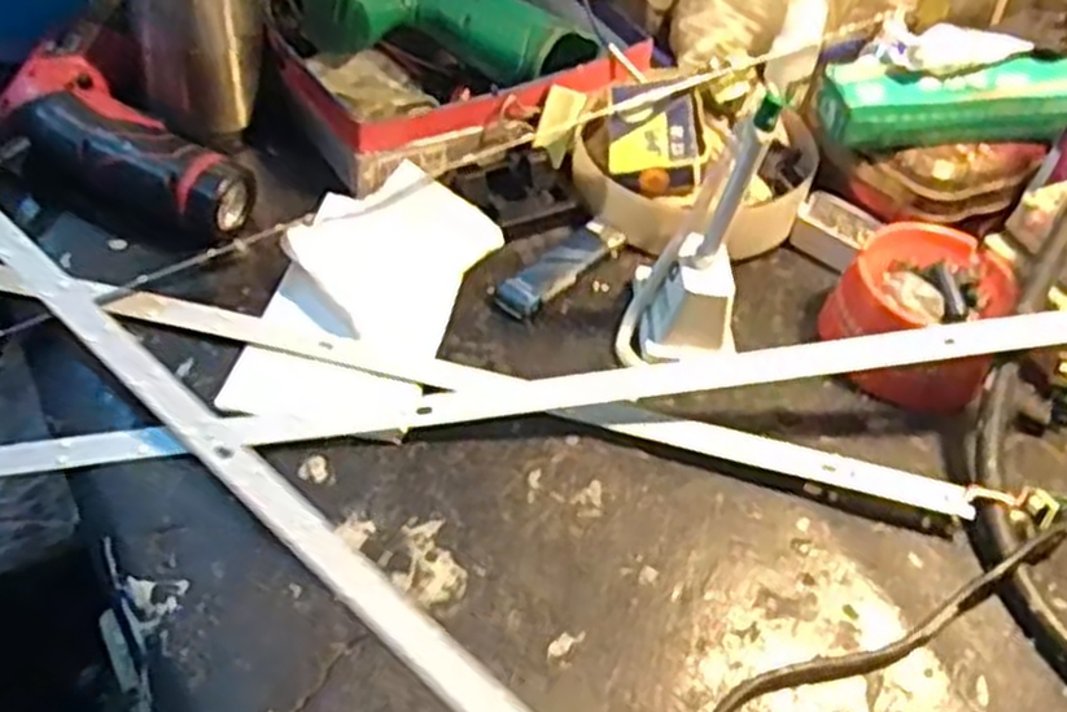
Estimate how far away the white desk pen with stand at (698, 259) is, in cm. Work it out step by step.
Endpoints: (766, 89), (708, 356)
Actual size ≈ 12.2 cm
Size in the image = sqrt((766 - 708)^2 + (356 - 89)^2) = 273 px
Focal length ≈ 1000 px
Depth = focal length * actual size / size in the image = 1000 * 12.2 / 273 = 44.7 cm
